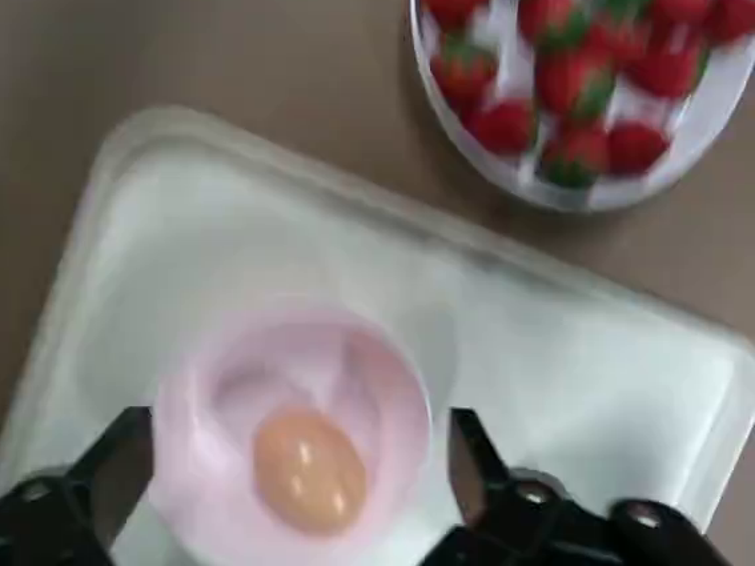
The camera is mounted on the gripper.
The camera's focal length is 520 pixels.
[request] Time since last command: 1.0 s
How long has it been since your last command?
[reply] It has been 1.0 seconds since my last command.
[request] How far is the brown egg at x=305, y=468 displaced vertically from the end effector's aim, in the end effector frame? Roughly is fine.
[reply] down: 5 cm
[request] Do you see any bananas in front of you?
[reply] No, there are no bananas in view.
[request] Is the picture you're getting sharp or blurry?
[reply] Rather blurry.
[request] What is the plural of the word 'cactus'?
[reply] Cacti or cactuses.
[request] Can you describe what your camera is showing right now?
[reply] A pink bowl holding a brown egg sits on a white tray between two black gripper fingers, with a bowl of strawberries nearby on a brown surface.
